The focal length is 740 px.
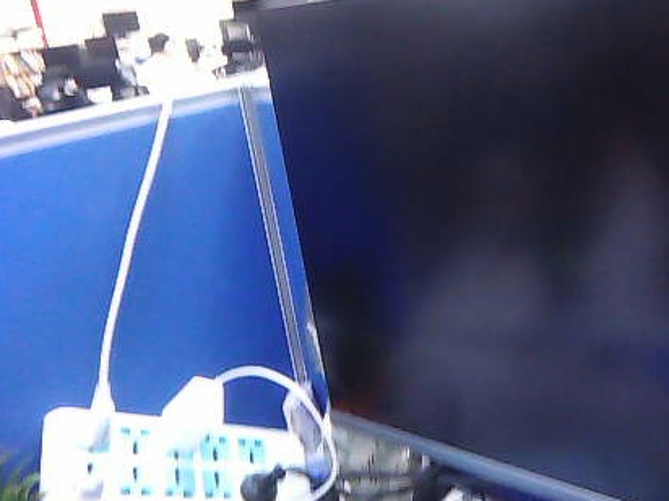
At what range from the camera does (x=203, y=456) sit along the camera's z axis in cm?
75.7

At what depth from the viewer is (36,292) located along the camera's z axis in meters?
0.682

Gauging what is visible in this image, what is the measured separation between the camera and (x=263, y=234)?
868mm

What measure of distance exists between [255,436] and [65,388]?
0.206 m

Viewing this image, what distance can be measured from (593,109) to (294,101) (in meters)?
0.232

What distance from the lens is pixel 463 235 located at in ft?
1.587

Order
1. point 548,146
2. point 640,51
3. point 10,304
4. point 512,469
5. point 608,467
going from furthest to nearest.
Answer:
point 10,304 → point 512,469 → point 608,467 → point 548,146 → point 640,51

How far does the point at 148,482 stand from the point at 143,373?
0.117m

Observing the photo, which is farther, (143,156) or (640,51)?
(143,156)

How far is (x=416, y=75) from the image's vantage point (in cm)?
46.0

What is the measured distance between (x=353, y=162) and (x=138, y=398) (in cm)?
39.2

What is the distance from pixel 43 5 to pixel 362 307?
256.86 inches

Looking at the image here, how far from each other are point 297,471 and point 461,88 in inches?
18.43

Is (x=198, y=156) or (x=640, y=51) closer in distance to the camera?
(x=640, y=51)

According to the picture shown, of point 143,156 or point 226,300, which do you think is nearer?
point 143,156

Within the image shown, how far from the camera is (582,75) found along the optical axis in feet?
1.265

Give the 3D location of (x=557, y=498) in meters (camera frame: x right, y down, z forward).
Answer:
(0.161, 0.179, 0.521)

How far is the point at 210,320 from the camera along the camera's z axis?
2.716 ft

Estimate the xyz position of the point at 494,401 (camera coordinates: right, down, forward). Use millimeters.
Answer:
(115, 109, 524)

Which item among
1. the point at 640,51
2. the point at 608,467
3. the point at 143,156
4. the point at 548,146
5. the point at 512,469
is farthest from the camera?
the point at 143,156

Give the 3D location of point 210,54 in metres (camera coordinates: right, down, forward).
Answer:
(-1.044, -1.658, 6.375)

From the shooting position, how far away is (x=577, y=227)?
0.424 metres

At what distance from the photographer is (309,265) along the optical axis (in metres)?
0.608
